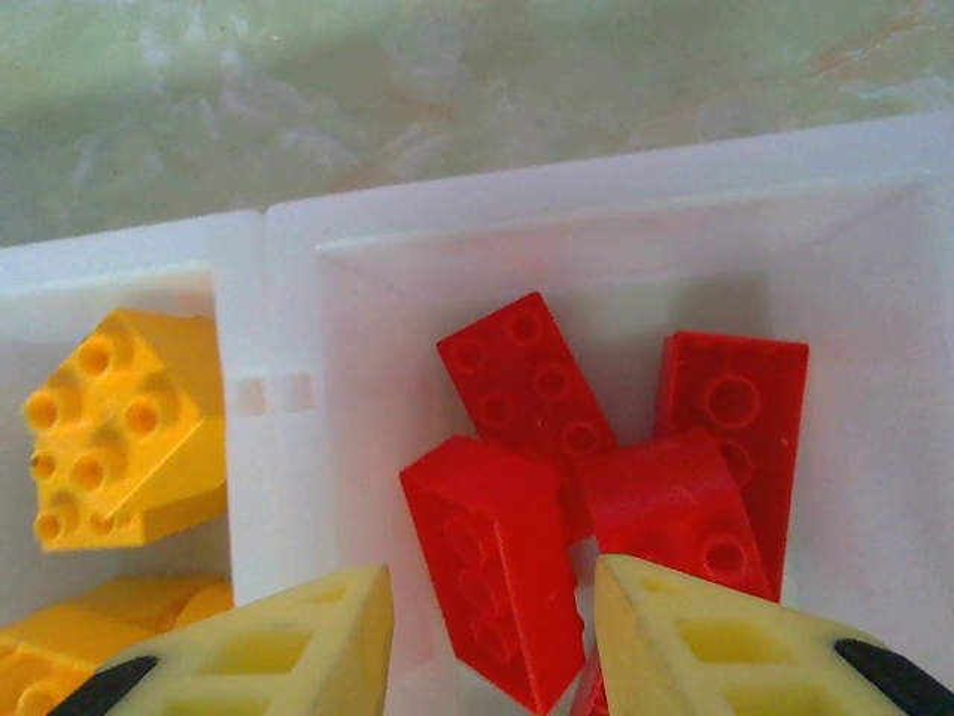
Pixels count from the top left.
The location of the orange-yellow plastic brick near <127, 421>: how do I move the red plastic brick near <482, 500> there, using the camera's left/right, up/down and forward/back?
left: 70 millimetres, up: 18 millimetres, back: 10 millimetres

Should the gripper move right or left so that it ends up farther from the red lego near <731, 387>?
left

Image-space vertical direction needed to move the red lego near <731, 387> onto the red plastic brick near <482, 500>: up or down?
down

